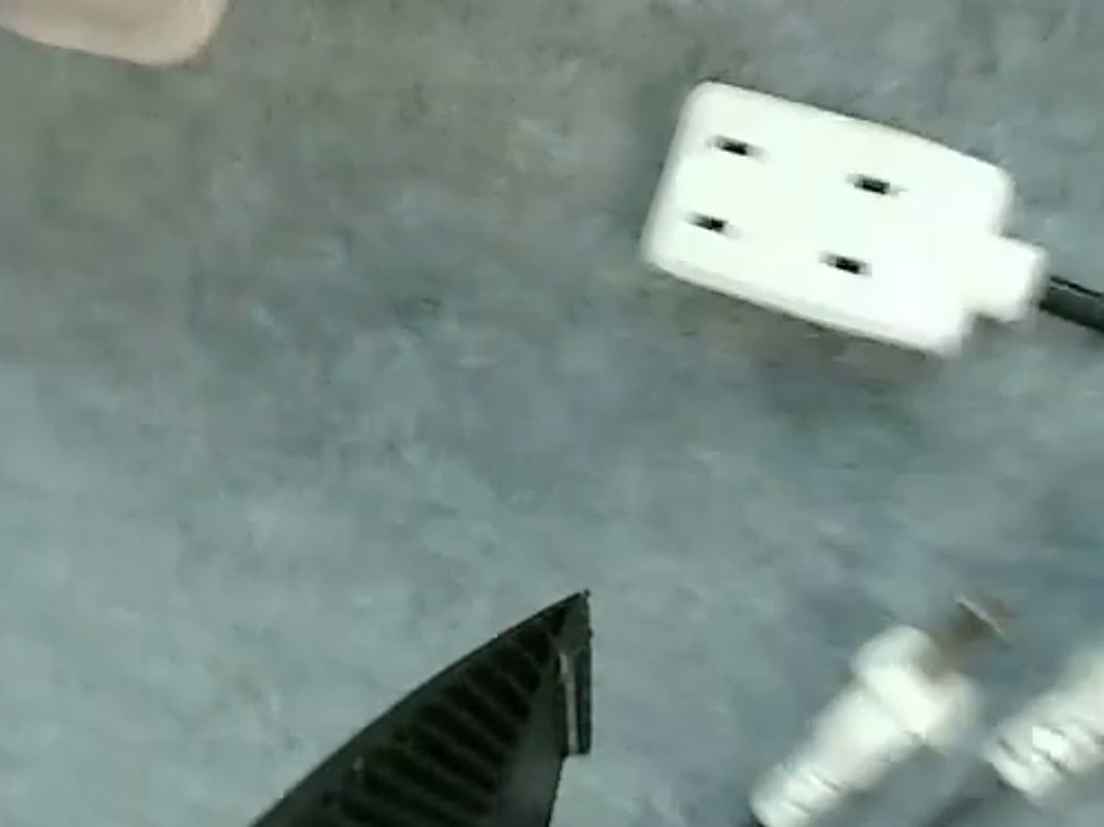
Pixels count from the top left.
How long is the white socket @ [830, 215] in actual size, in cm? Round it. I make the white socket @ [830, 215] about 6 centimeters.
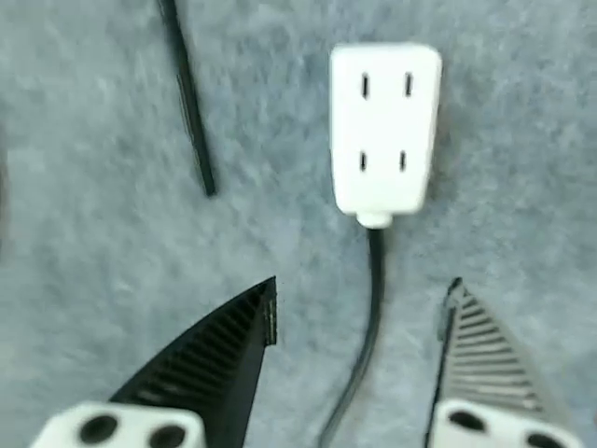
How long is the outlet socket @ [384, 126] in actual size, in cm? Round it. I make the outlet socket @ [384, 126] about 6 centimeters.
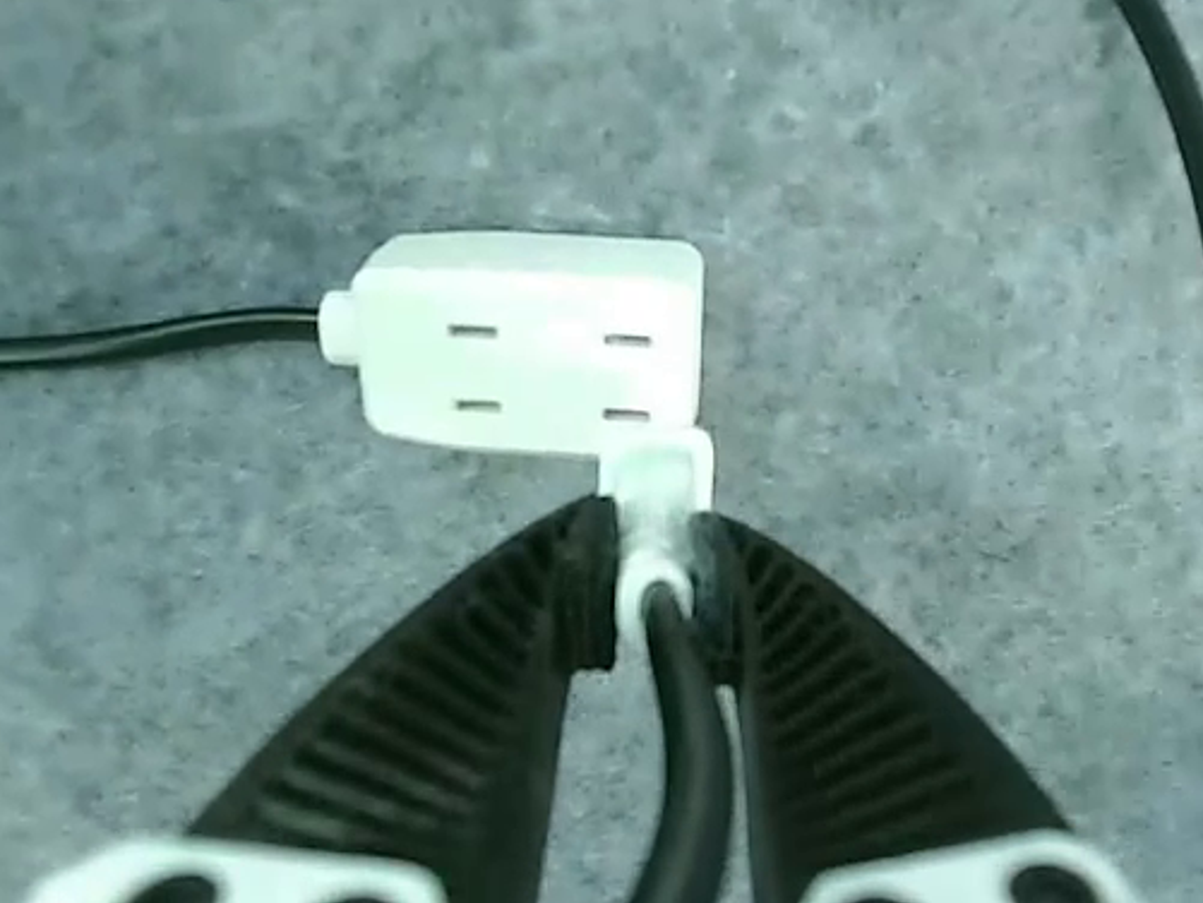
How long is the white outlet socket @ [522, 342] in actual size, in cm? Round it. I make the white outlet socket @ [522, 342] about 6 centimeters.
